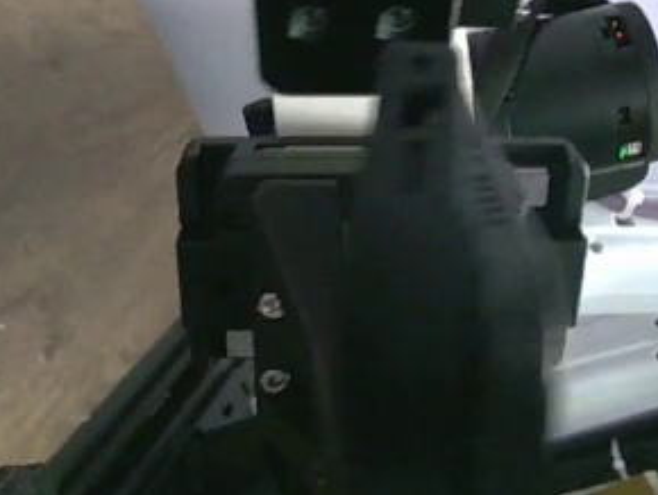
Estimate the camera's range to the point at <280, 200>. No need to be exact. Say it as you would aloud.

Nineteen centimetres

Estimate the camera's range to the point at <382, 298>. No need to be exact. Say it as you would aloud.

Nine centimetres

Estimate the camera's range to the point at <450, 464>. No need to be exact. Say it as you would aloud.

Nine centimetres

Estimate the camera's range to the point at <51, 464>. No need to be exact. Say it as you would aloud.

Forty-eight centimetres

